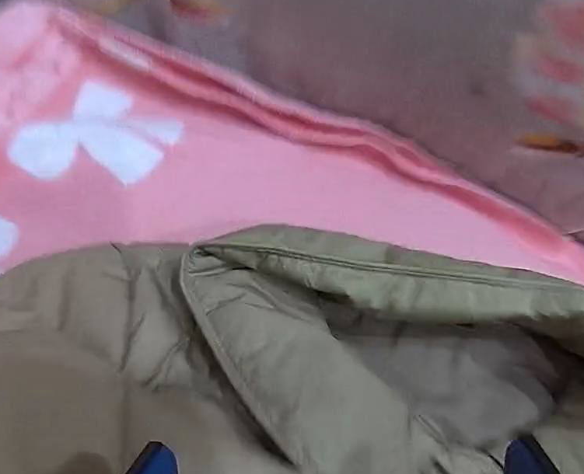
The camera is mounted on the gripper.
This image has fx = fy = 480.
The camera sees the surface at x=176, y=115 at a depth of 12.6 inches.
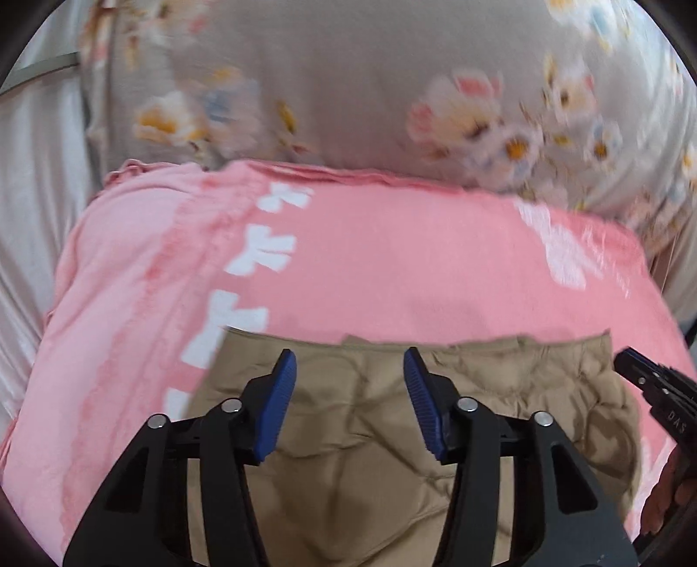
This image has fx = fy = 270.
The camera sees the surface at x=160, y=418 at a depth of 2.4 inches.
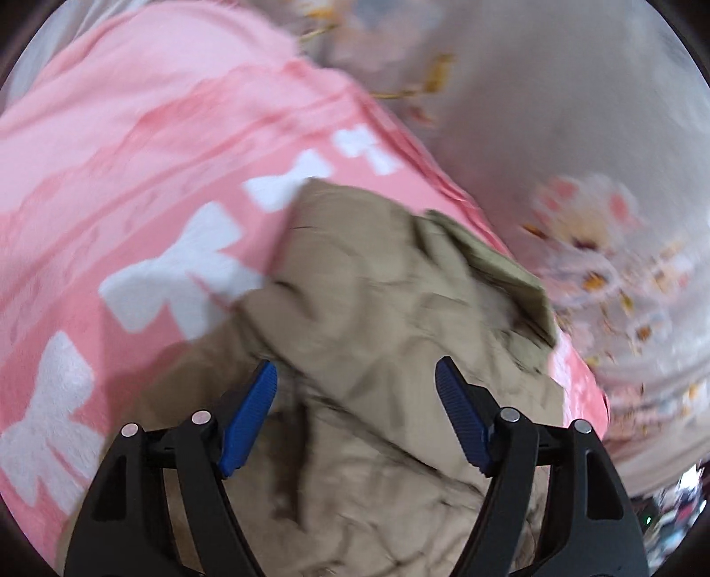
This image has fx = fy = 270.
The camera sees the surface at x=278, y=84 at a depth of 9.8 inches.
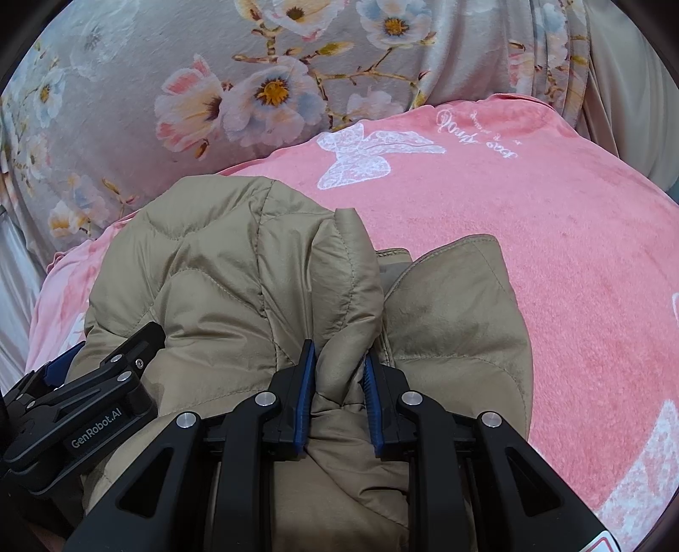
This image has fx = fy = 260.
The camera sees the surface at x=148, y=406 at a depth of 3.1 inches.
